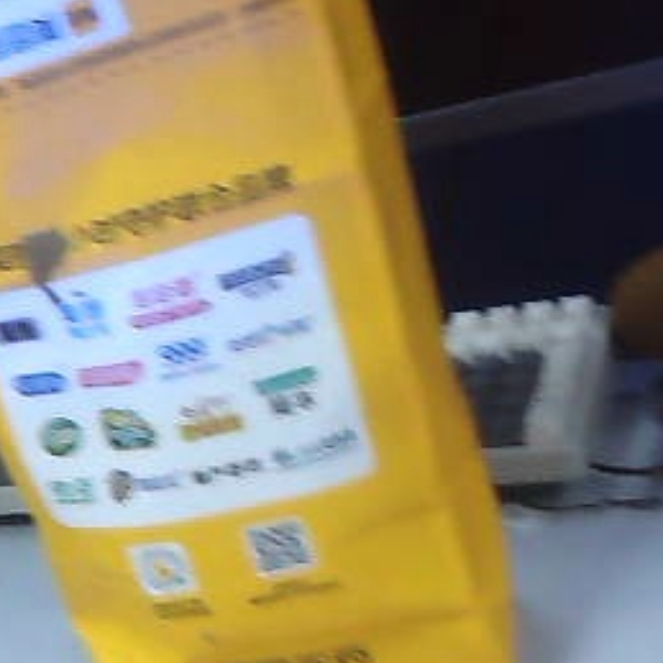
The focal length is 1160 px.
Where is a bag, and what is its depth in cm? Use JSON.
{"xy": [131, 165], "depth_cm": 32.9}
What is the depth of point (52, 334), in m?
0.362
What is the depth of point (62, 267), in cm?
35.0
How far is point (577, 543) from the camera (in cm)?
51.3
